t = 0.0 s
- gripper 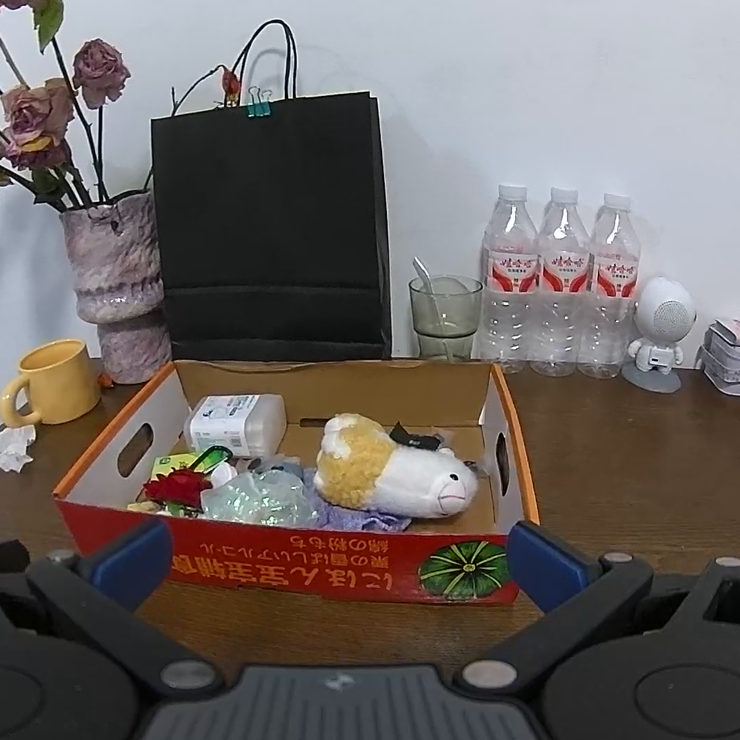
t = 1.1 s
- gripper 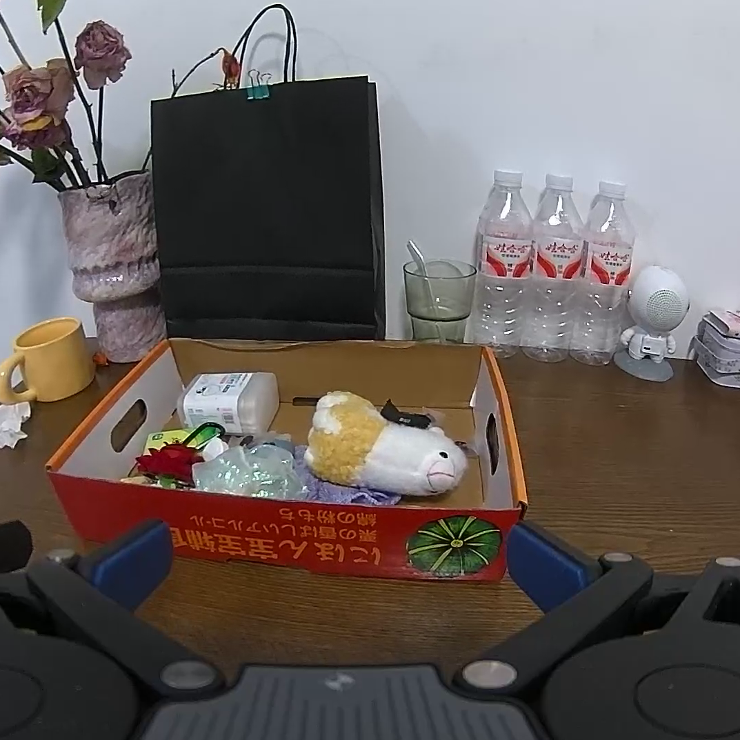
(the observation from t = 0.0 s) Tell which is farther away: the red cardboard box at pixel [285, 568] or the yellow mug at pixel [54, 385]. yellow mug
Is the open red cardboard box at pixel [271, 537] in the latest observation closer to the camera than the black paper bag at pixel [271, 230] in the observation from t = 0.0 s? Yes.
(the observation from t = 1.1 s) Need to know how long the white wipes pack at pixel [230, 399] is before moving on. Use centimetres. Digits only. 9.4
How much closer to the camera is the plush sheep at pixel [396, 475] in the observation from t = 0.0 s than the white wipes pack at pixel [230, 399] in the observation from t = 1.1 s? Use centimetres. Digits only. 9.8
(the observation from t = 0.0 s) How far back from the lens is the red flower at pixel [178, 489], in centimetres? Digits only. 37.1
